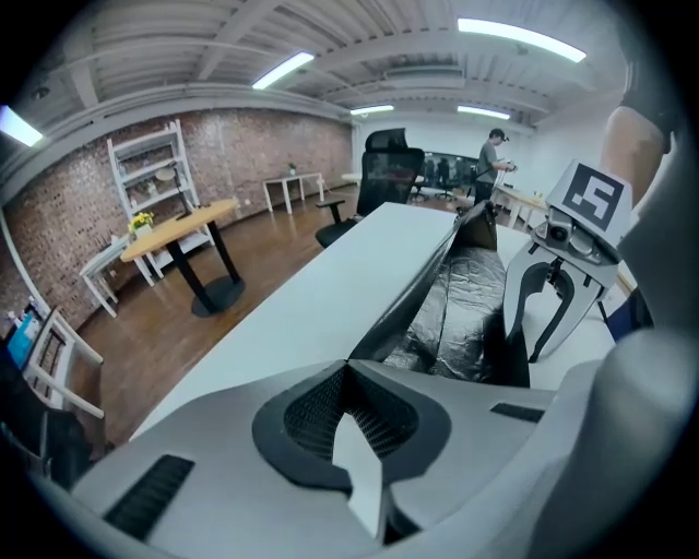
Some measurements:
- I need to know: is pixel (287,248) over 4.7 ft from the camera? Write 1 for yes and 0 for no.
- 1
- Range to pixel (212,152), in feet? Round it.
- 7 ft
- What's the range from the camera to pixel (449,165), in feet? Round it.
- 13 ft
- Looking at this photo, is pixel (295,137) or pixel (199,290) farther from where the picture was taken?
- pixel (295,137)
